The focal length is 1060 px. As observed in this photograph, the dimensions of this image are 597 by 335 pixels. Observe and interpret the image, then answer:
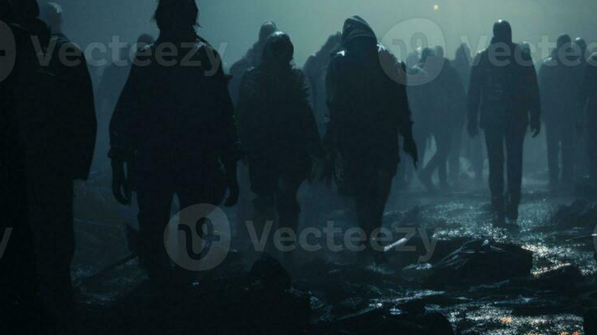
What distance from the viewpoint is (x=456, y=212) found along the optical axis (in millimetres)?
15199

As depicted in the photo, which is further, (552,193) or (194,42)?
(552,193)

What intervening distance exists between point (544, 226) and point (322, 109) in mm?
3441

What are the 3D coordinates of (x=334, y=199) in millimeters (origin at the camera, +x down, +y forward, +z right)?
(429, 14555, 490)

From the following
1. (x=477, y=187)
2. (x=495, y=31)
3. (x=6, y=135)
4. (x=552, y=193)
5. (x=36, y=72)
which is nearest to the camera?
(x=6, y=135)

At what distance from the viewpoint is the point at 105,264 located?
11.3 meters

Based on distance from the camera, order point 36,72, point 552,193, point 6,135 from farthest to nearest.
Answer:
point 552,193 → point 36,72 → point 6,135

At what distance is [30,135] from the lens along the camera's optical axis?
6.46 m

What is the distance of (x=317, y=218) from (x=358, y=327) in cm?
696

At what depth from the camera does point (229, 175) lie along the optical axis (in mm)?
7838

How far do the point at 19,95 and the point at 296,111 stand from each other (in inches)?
167

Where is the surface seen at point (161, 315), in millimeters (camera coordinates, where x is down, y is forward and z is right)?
(970, 7179, -900)

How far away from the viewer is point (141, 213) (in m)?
7.66

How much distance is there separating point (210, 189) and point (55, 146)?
151cm

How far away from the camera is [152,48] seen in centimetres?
787

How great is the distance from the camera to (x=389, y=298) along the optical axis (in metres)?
8.43

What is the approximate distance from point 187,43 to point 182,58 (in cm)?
13

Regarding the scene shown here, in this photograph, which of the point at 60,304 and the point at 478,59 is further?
the point at 478,59

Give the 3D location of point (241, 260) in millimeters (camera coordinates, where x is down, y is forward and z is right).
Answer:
(829, 9671, -501)

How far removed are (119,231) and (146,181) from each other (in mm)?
5191

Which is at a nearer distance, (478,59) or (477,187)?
(478,59)

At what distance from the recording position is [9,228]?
4.20 metres

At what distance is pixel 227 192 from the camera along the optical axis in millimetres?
9699
